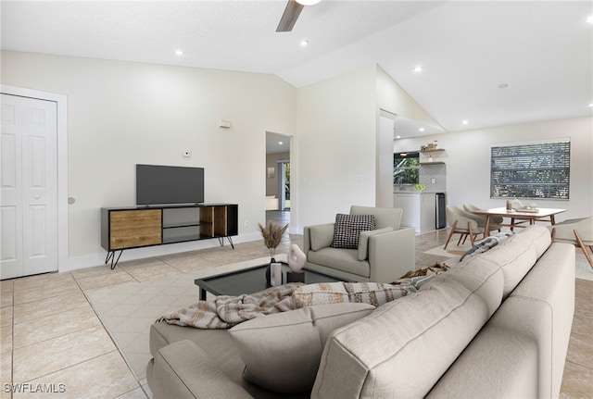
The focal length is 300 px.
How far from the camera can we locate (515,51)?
434 centimetres

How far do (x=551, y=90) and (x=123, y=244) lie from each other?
707cm

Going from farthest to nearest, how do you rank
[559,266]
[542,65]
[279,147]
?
[279,147] > [542,65] > [559,266]

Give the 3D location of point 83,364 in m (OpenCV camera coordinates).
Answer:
(-1.26, 0.98, 1.81)

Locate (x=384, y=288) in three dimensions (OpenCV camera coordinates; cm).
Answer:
(30, 30, 104)

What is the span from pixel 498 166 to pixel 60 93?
8.42 meters

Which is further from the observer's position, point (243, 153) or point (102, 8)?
point (243, 153)

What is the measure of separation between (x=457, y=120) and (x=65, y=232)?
7631 mm

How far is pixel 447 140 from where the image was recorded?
26.0ft

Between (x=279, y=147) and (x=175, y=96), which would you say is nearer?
(x=175, y=96)

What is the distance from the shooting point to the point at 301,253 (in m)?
2.20

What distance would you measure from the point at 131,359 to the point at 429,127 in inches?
284

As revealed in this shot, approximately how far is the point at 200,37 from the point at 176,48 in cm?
44

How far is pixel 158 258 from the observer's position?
14.3 ft

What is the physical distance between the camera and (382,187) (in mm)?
5391

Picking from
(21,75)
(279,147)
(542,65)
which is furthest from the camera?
(279,147)

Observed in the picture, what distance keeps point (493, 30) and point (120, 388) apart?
5.32m

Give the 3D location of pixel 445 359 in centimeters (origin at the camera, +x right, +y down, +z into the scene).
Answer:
(31, 33, 64)

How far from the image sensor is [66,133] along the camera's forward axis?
3.71 metres

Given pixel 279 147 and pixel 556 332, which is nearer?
pixel 556 332

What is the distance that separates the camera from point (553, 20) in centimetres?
373

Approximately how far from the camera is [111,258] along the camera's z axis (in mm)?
4090

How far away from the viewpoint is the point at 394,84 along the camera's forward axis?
5.59 metres
